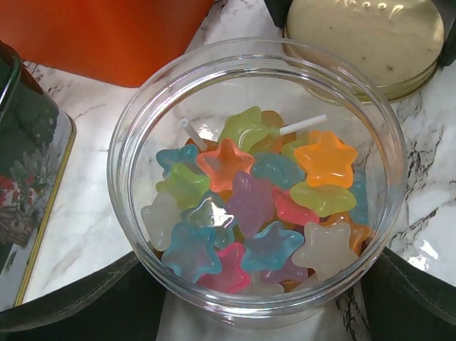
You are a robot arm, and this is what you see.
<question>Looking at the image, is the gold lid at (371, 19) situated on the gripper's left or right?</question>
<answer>My answer: right.</answer>
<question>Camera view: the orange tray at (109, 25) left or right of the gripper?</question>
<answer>It's left for the orange tray.</answer>
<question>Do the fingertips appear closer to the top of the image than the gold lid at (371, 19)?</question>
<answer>No.</answer>
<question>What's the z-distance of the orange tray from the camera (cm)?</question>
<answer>The camera is 15.3cm from the orange tray.</answer>
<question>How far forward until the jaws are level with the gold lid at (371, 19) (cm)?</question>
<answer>The gold lid at (371, 19) is 11.2cm ahead.</answer>
